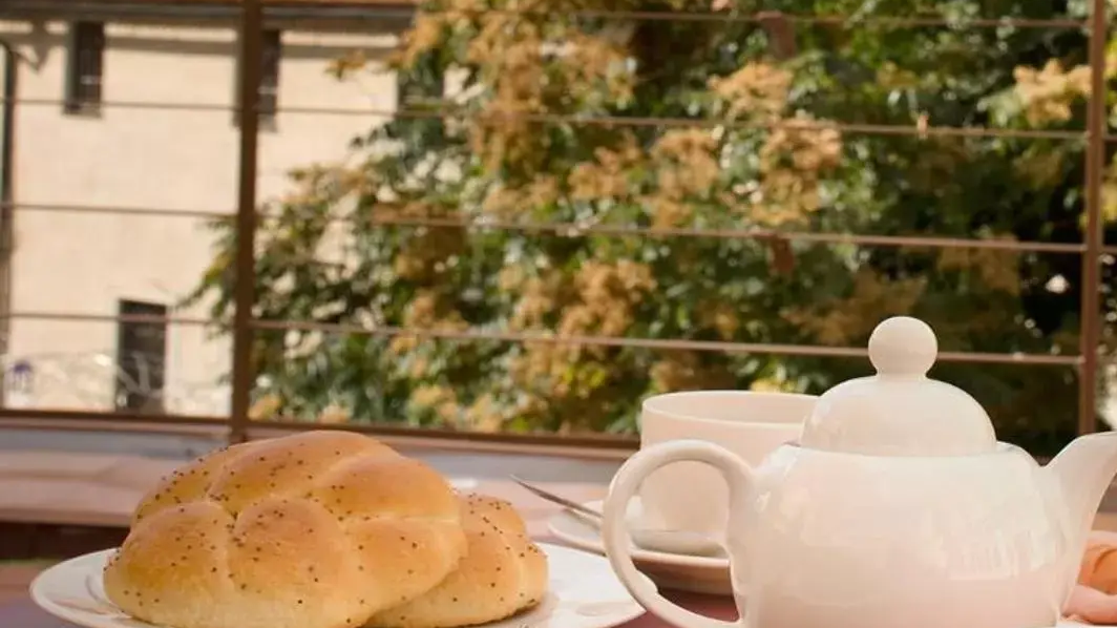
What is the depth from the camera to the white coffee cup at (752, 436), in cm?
112.2
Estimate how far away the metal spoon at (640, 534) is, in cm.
110.3
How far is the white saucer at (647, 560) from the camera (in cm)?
109.3
